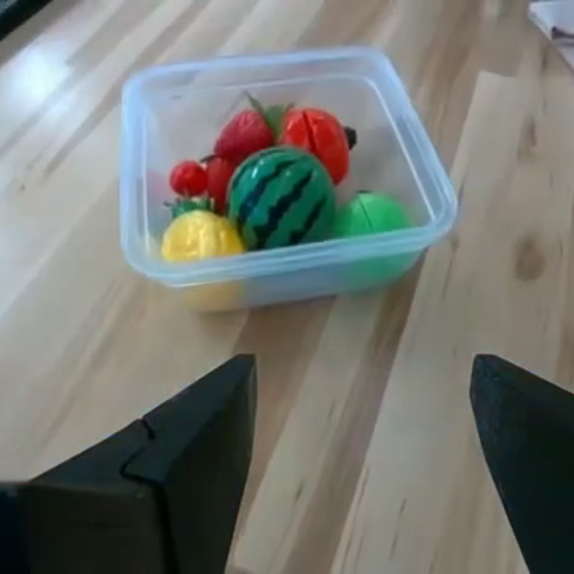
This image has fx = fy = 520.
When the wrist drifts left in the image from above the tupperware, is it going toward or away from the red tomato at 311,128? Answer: away from
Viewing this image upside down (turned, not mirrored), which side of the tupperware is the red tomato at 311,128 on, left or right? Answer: left
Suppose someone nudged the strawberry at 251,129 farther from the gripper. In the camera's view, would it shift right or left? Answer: left
